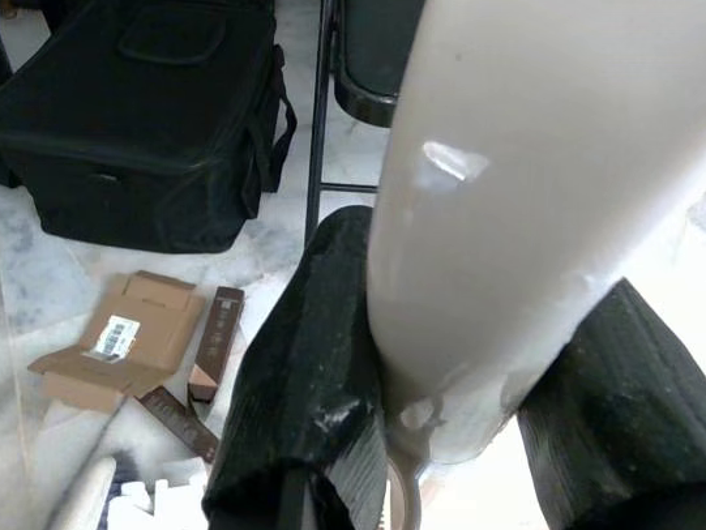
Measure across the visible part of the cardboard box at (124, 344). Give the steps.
Real size ≈ 24.5 cm
Endpoints: (68, 403), (185, 283)
Size in pixels = √((185 − 68)² + (403 − 283)²) = 168 px
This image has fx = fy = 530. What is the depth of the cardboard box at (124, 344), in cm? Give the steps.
Distance from the camera = focal length × real size ÷ size in pixels = 530 × 24.5 ÷ 168 = 77.3 cm
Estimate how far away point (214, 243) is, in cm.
90.3
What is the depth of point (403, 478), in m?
0.081
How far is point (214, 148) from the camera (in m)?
0.757
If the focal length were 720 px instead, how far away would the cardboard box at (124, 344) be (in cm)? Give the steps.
Distance from the camera = focal length × real size ÷ size in pixels = 720 × 24.5 ÷ 168 = 105.0 cm
